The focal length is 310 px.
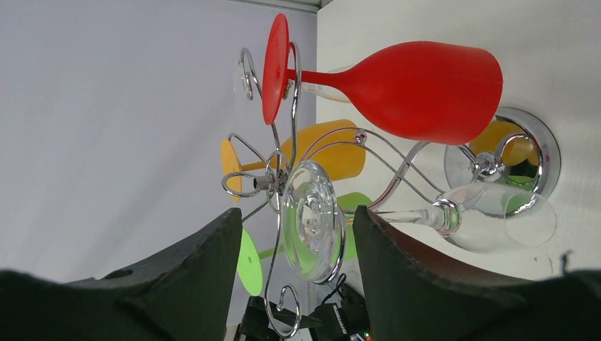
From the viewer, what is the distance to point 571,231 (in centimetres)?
34.5

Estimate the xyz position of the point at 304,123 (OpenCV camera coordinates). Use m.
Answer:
(0.013, -0.141, 0.921)

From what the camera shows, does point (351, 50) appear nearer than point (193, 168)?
Yes

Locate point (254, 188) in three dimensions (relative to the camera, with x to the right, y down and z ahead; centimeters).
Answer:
(-4.4, 1.7, 29.1)

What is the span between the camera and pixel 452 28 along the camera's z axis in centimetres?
47.0

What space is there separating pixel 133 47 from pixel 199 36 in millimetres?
152

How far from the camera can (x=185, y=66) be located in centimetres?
75.6

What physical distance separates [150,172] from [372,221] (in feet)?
2.501

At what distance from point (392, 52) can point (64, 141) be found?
2.448ft

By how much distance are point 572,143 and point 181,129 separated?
0.752 m

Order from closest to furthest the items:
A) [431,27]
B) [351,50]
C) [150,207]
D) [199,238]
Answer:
[199,238] < [431,27] < [351,50] < [150,207]

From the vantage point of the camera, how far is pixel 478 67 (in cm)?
22.7

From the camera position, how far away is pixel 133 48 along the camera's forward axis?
0.704m

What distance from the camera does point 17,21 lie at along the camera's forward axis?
616 millimetres

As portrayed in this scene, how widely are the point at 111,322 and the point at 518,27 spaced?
0.498m

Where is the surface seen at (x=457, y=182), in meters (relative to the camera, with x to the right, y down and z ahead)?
(0.239, 0.019, 0.463)

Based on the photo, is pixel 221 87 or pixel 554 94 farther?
pixel 221 87

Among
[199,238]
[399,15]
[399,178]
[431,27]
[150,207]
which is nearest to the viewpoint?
[199,238]

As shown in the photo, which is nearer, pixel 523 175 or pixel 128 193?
pixel 523 175

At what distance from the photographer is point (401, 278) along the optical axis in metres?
0.079

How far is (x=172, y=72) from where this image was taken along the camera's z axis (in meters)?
0.745

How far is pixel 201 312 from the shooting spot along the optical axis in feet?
0.279

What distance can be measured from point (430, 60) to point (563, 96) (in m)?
0.238
